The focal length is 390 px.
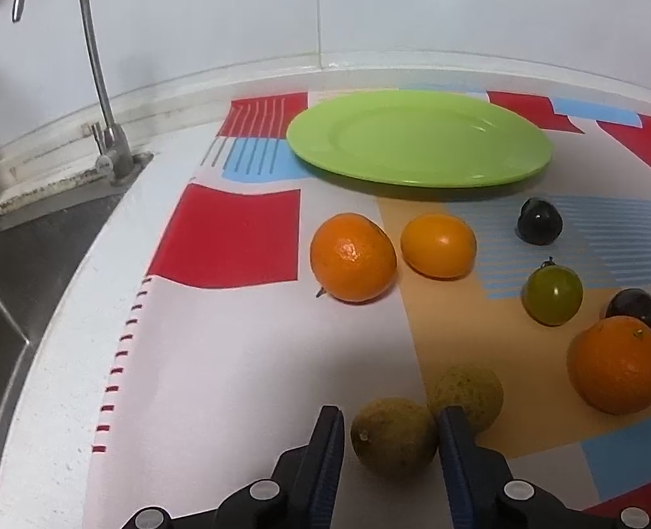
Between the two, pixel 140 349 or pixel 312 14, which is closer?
pixel 140 349

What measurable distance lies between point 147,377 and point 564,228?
0.247 meters

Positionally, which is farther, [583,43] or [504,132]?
[583,43]

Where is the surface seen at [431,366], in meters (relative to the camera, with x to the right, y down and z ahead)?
(0.042, 0.041, 0.149)

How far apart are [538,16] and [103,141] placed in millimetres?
489

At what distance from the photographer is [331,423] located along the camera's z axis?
104mm

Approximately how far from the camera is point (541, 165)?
243 millimetres

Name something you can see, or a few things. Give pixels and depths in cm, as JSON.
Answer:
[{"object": "green plate", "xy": [419, 138], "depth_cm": 31.2}, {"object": "brownish-green fruit", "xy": [394, 437], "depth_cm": 10.5}, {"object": "green tomato", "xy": [553, 294], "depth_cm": 14.7}]

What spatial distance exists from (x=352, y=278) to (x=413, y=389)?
0.051 m

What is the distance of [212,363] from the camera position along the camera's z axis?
0.523ft

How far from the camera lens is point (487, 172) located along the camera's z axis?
0.248 metres

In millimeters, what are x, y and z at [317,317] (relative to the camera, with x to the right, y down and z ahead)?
(-4, 24, 175)

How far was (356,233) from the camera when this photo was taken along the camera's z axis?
0.163m

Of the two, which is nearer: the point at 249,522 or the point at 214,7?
the point at 249,522

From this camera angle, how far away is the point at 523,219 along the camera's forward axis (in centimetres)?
19.8

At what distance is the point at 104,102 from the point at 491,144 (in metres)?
0.367

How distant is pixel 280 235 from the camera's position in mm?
226

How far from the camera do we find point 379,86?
1.330ft
